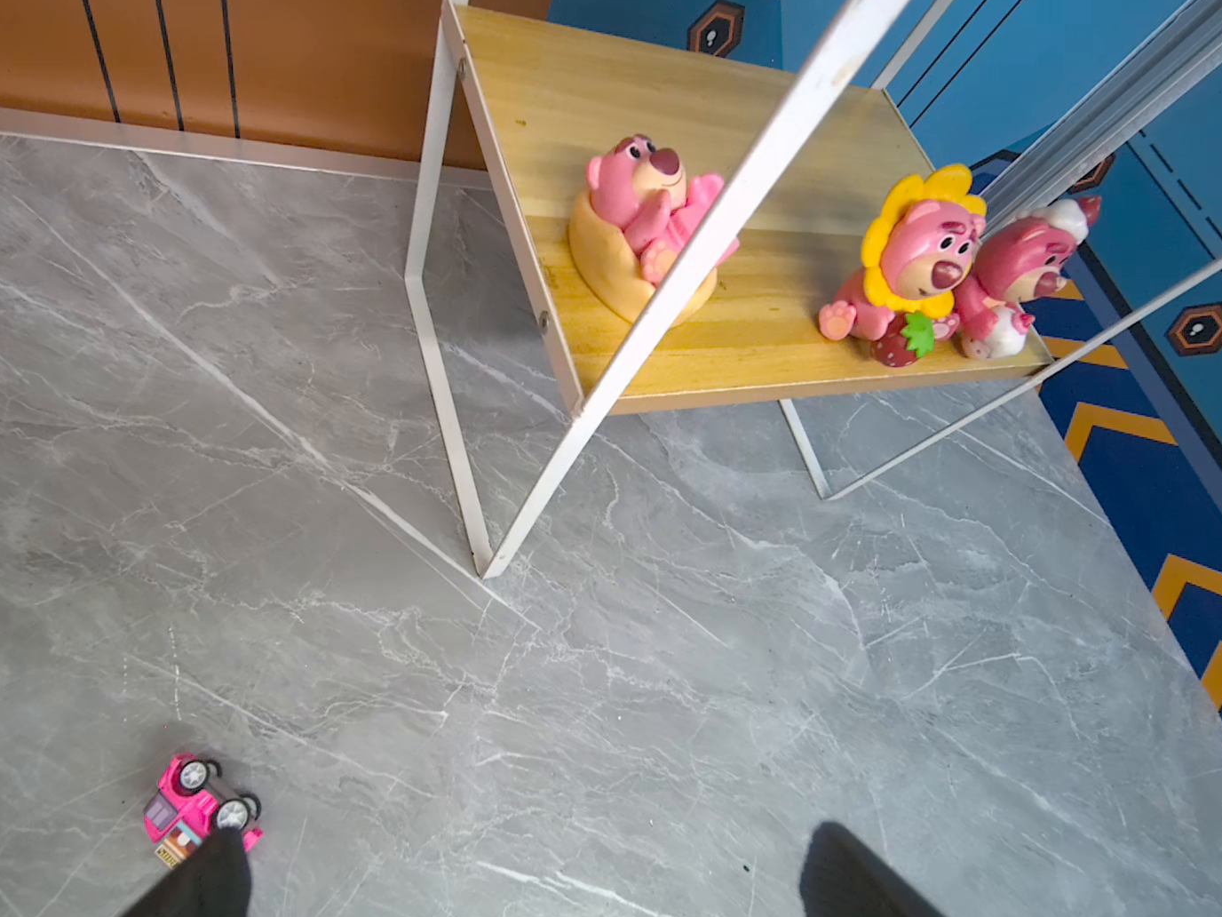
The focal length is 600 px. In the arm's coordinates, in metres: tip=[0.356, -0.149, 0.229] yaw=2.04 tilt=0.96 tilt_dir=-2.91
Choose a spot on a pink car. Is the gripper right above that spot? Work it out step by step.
Pink car: pixel (199, 807)
Spot straight below the gripper: (375, 845)
Offset right in the image ≈ -0.072 m
Offset up in the image ≈ 0.014 m
Image right, in the arm's axes = (cos(yaw), sin(yaw)) = (cos(2.04), sin(2.04)) = (-0.452, 0.892)
Image up, in the arm's axes = (-sin(yaw), cos(yaw)) = (-0.892, -0.452)
Move = offset right × image right + offset up × image up = -0.072 × (-0.452, 0.892) + 0.014 × (-0.892, -0.452) = (0.020, -0.071) m
Target = tip + move = (0.356, -0.149) + (0.020, -0.071) = (0.376, -0.220) m
Length of the move = √(0.020² + (-0.071)²) = 0.074 m
Lined up (within 0.02 m)? 0.074 ≥ 0.02, so no
